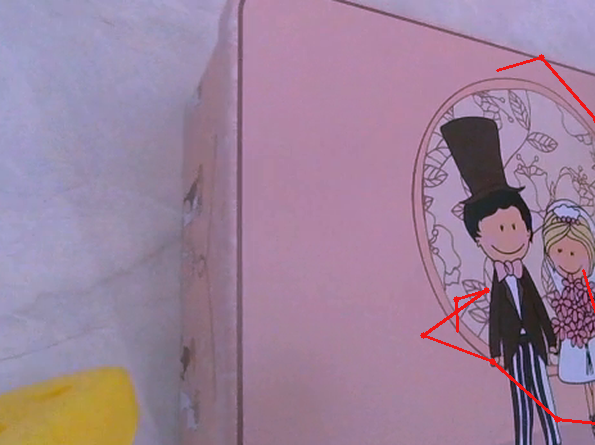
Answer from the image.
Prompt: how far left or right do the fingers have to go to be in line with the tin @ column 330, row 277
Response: Left 1.3 cm

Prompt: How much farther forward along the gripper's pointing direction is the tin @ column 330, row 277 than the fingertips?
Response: About 5.3 cm

